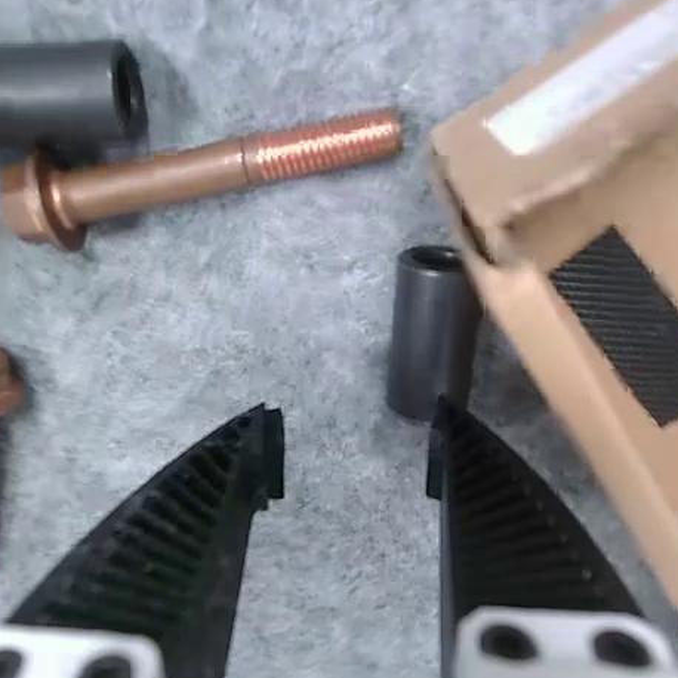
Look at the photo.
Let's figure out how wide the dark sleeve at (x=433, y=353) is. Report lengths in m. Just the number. 0.017
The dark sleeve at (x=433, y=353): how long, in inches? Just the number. 1.4
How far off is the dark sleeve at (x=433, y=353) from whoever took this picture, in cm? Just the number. 13.2
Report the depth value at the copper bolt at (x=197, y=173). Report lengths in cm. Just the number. 12.3
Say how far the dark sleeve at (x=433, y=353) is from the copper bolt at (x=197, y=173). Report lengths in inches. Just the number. 2.2
